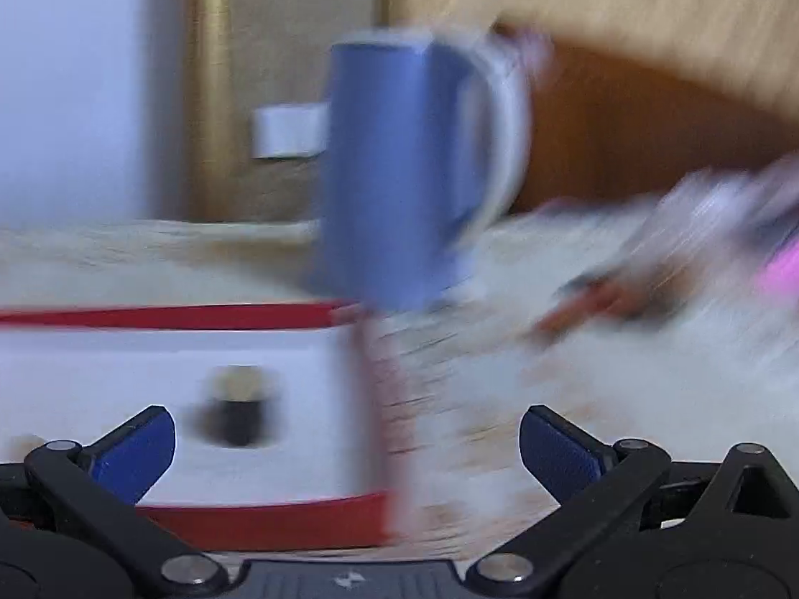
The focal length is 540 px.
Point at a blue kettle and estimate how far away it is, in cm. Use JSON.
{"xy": [427, 136], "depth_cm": 41.2}
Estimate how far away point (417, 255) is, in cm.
43.9
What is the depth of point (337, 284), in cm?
46.4
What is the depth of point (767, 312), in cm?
45.9
